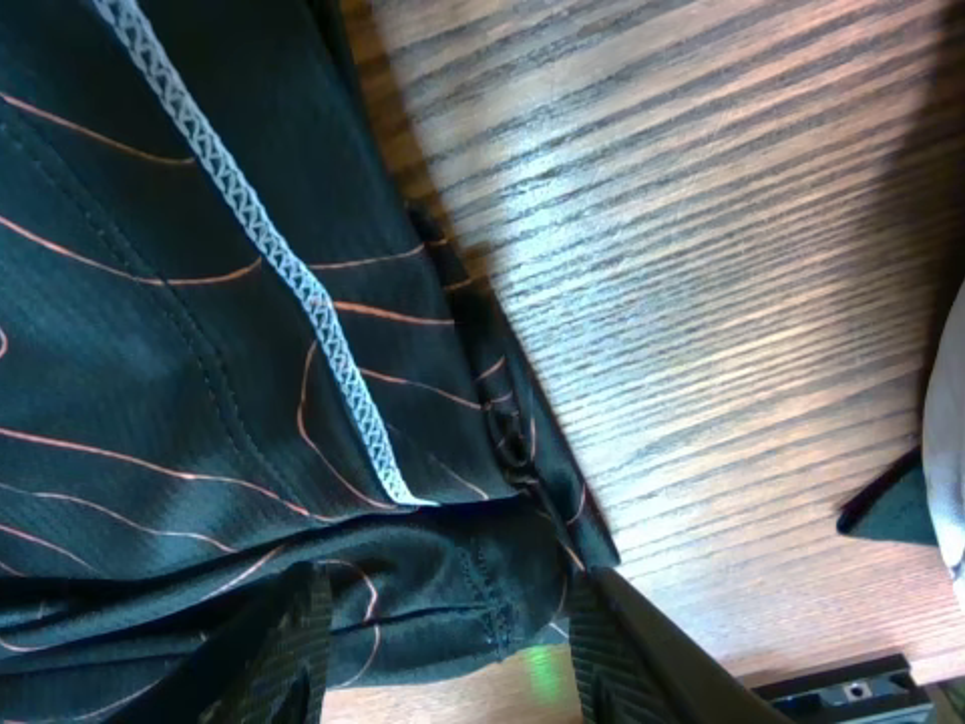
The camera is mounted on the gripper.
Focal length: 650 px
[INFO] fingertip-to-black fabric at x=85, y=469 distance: 66 millimeters
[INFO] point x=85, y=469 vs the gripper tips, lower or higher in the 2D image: higher
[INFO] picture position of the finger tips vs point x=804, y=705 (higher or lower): higher
